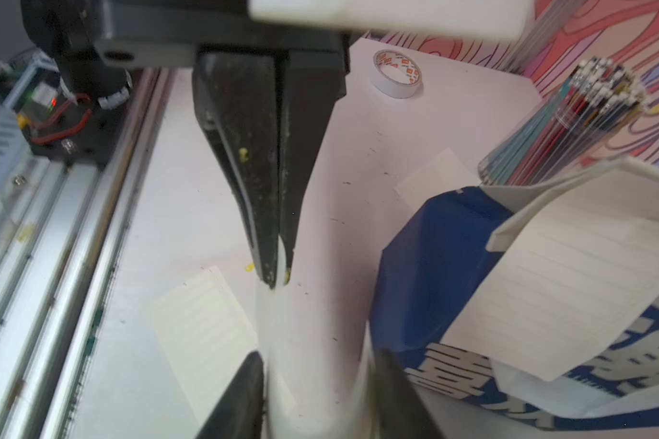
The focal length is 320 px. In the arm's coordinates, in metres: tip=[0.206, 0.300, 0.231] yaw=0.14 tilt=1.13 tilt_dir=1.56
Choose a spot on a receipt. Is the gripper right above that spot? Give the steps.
Receipt: pixel (575, 285)
Spot straight below the gripper: (238, 412)
Offset right in the picture ≈ 0.142 m
Offset up in the picture ≈ 0.045 m
Picture right, in the arm's axes = (cos(yaw), sin(yaw)) = (cos(0.14), sin(0.14)) = (0.990, 0.140)
Picture up, in the arm's axes = (-sin(yaw), cos(yaw)) = (-0.140, 0.990)
Move = offset right × picture right + offset up × picture up = 0.142 × (0.990, 0.140) + 0.045 × (-0.140, 0.990) = (0.134, 0.064) m
Goal = tip + move = (0.206, 0.300) + (0.134, 0.064) = (0.340, 0.364) m
Length of the move = √(0.134² + 0.064²) = 0.148 m
Lined up (within 0.02 m)? 0.148 ≥ 0.02, so no
